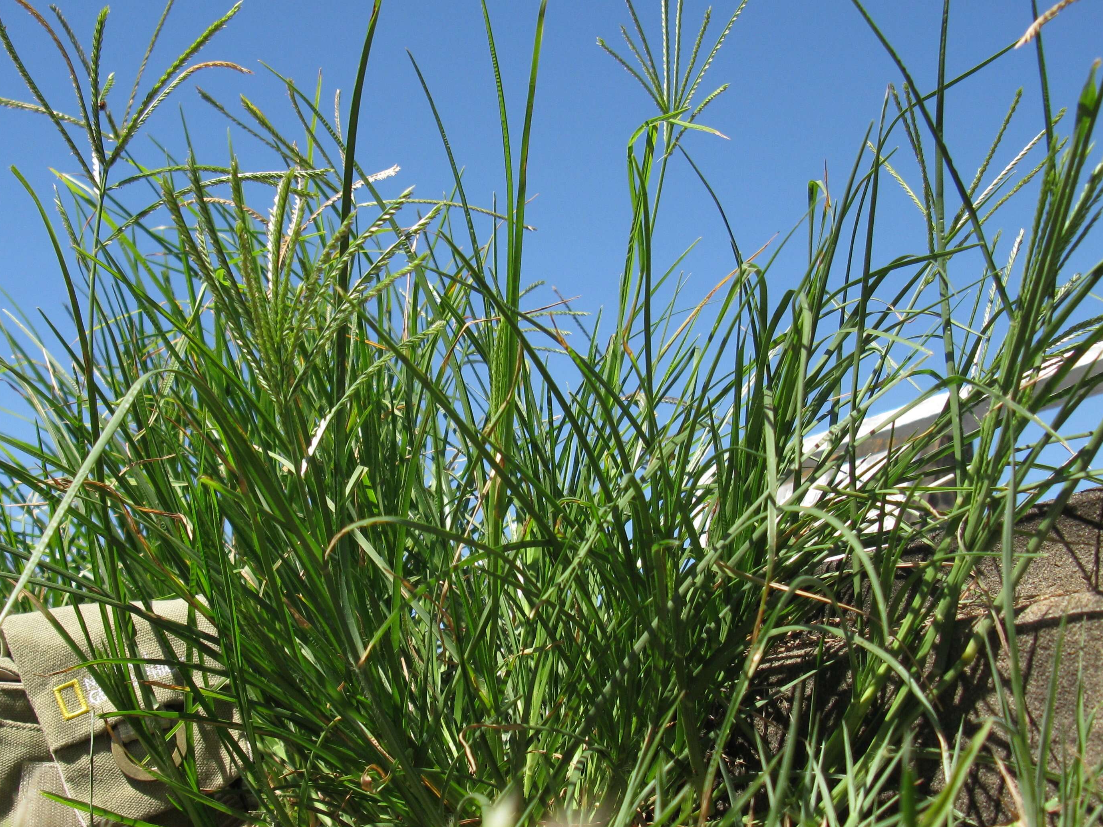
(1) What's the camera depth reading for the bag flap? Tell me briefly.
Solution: Approximately 63 centimeters.
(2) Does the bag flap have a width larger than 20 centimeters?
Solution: no
